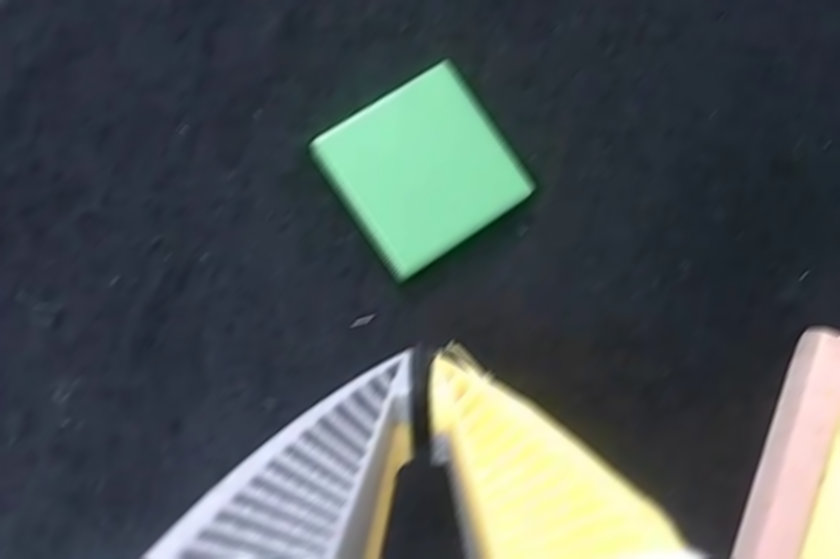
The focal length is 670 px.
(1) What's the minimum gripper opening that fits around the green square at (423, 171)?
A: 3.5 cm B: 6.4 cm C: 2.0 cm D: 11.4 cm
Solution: A
